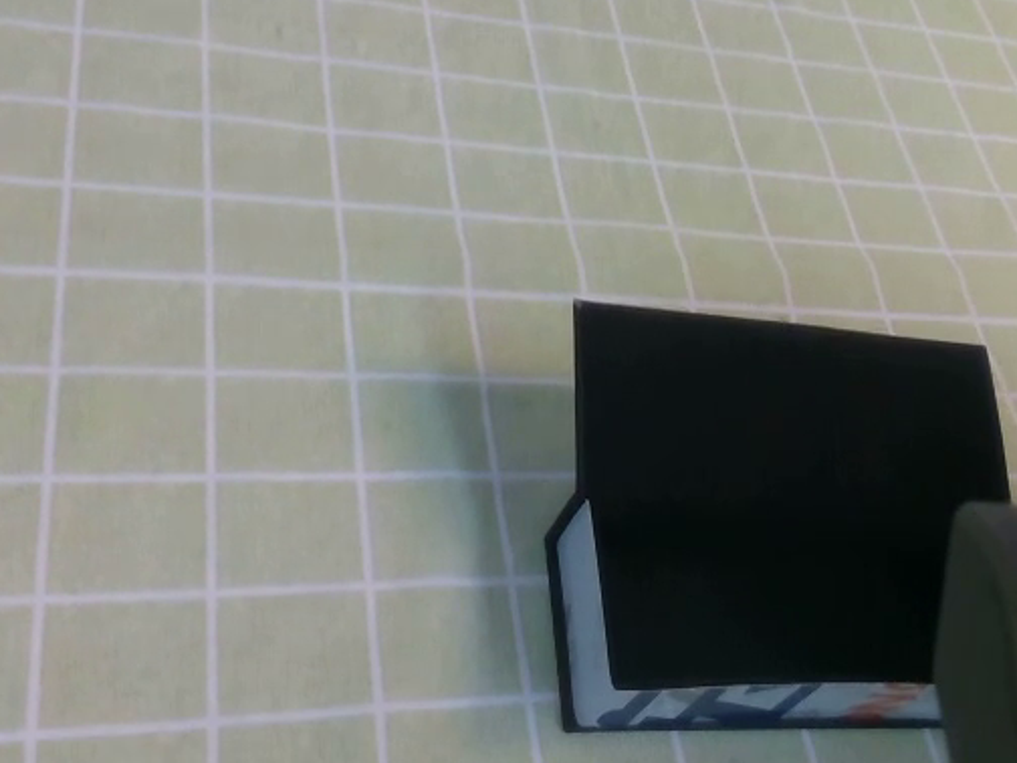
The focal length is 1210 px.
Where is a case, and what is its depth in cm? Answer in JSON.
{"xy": [769, 511], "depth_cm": 39.5}
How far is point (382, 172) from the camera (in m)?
0.501
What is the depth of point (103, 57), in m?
0.491
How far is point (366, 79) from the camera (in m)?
0.528
